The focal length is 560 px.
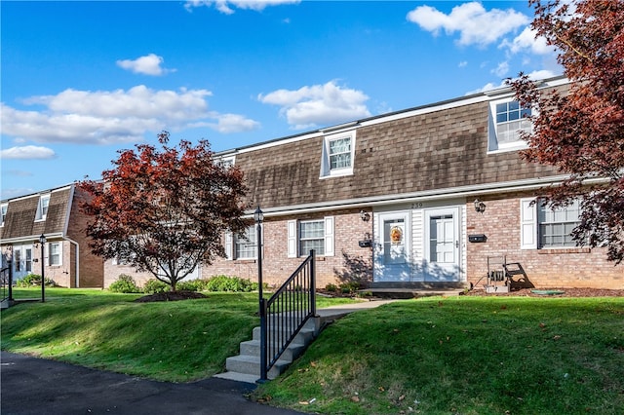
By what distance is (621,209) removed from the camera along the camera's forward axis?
276 inches

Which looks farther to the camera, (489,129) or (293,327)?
(489,129)

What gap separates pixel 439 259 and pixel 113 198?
9.19 metres

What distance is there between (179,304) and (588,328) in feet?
30.0

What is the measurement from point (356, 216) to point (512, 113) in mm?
5653

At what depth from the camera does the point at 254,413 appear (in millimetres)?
6719

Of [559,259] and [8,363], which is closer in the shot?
[8,363]

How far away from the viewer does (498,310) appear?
977cm

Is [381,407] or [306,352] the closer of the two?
[381,407]

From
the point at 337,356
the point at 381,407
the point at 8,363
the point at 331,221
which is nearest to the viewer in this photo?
the point at 381,407

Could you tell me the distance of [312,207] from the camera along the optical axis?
18.8m

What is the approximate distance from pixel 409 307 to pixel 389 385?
400cm

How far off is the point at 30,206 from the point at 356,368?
103 feet

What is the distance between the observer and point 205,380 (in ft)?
27.3

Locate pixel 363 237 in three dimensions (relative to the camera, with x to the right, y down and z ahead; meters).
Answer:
(1.62, 0.94, 17.83)

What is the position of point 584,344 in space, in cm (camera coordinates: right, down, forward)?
(342, 172, 707)

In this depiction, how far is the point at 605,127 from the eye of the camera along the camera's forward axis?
6801 mm

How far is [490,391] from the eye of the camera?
21.1 feet

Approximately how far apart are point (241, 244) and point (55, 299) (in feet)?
22.1

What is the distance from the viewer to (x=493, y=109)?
15.5 meters

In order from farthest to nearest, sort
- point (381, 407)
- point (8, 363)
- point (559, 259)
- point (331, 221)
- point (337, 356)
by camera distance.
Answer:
point (331, 221), point (559, 259), point (8, 363), point (337, 356), point (381, 407)

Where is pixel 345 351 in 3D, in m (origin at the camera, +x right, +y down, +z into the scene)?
(0.48, 2.04, 8.00)

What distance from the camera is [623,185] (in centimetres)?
661
